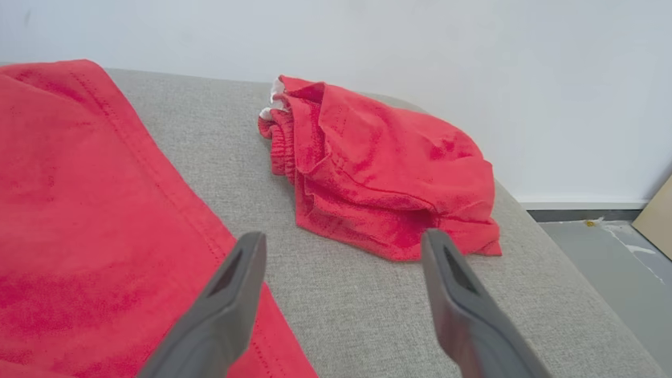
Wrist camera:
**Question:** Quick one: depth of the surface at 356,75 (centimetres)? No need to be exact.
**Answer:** Roughly 62 cm

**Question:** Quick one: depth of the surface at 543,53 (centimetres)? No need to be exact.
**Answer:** Roughly 66 cm

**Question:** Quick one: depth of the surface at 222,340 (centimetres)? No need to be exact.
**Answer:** Roughly 8 cm

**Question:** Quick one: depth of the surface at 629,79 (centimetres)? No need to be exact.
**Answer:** Roughly 72 cm

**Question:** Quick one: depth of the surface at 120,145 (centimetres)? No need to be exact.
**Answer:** Roughly 26 cm

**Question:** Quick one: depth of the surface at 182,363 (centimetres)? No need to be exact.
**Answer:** Roughly 7 cm

